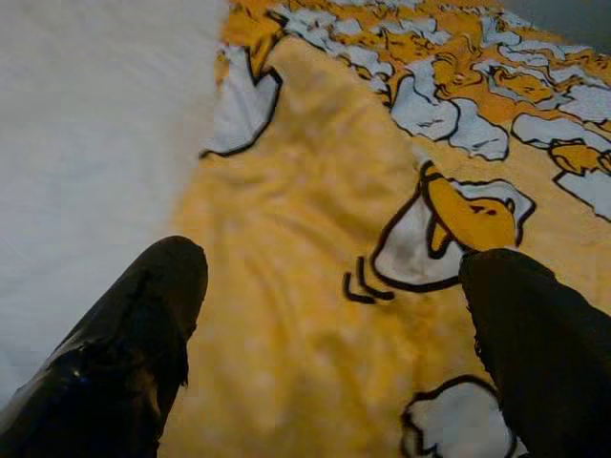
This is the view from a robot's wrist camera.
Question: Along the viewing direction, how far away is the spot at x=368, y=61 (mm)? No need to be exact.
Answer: 632 millimetres.

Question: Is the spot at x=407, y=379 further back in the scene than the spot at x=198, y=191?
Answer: No.

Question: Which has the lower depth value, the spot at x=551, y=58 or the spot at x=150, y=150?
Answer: The spot at x=150, y=150.

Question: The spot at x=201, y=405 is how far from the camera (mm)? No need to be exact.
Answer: 251 millimetres.

